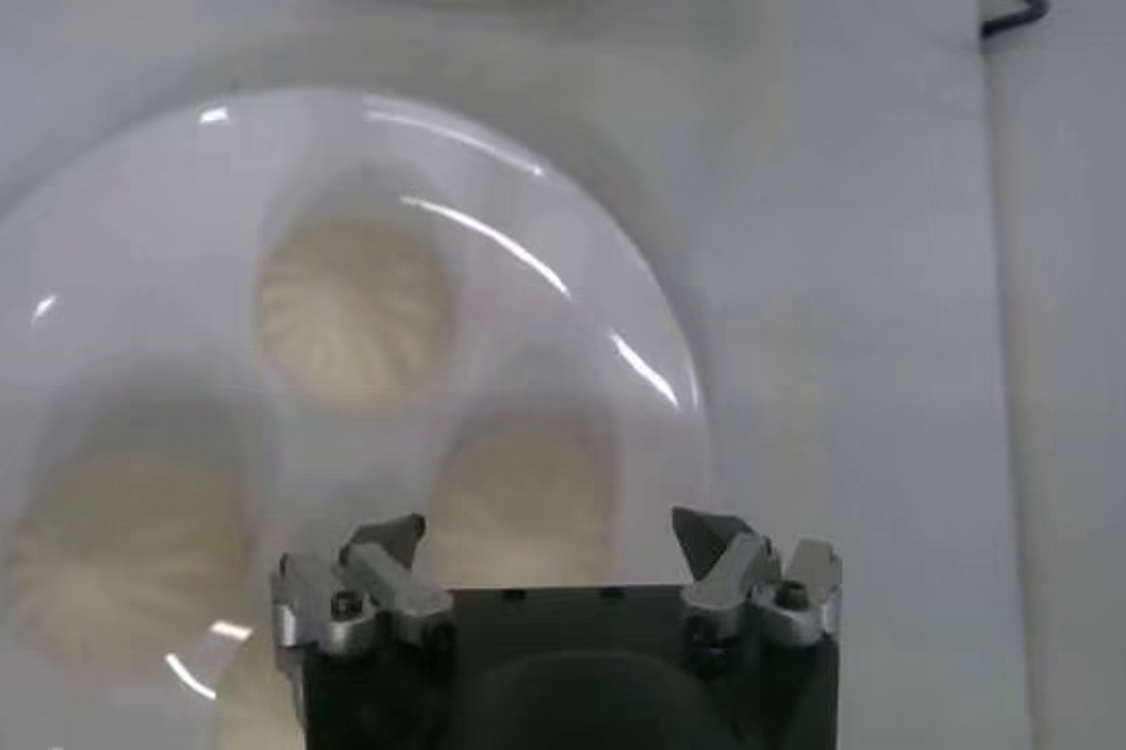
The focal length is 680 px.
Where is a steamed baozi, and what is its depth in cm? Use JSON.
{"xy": [359, 313], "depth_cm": 26.6}
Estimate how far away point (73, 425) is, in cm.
27.3
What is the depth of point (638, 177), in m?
0.337
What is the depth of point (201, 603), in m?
0.252
